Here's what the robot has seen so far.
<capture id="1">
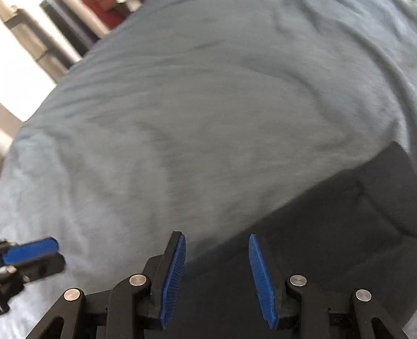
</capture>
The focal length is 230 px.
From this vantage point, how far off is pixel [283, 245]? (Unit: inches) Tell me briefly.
6.0 inches, roughly.
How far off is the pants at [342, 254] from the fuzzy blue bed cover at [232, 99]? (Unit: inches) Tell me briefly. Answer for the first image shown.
Just about 8.4 inches.
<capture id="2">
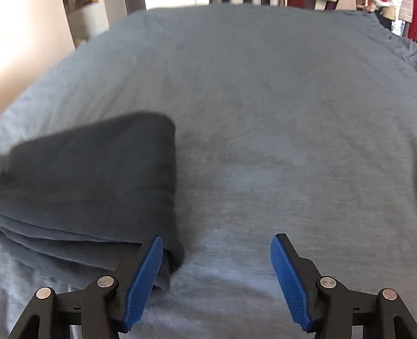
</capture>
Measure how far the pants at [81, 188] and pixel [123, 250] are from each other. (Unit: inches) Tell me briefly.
About 2.7 inches apart.
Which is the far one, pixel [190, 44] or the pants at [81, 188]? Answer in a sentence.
Pixel [190, 44], it's more distant.
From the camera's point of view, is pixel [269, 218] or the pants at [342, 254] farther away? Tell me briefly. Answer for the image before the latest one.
Looks like pixel [269, 218].
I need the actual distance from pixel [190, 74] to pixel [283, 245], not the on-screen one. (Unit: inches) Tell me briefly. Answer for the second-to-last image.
roughly 11.7 inches
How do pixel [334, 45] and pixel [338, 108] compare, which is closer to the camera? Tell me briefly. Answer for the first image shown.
Looks like pixel [338, 108].
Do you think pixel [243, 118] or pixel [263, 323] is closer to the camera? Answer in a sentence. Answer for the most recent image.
Pixel [263, 323] is closest.
